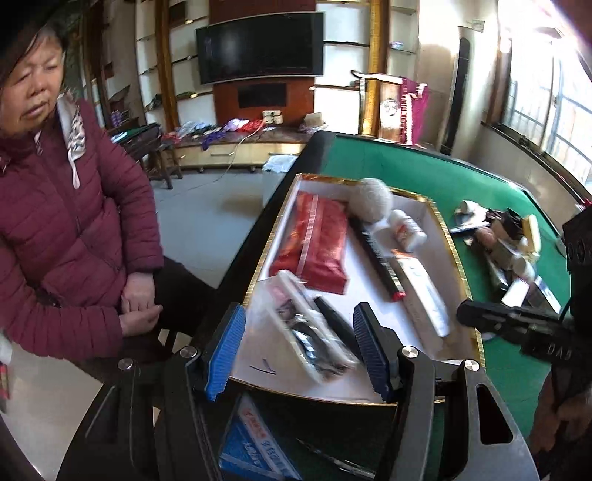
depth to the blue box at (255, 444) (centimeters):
13.6
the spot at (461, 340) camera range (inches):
6.8
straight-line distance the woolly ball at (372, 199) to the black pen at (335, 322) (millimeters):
174
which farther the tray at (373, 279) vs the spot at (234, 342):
tray at (373, 279)
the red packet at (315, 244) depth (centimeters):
25.1
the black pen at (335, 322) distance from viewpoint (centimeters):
19.6
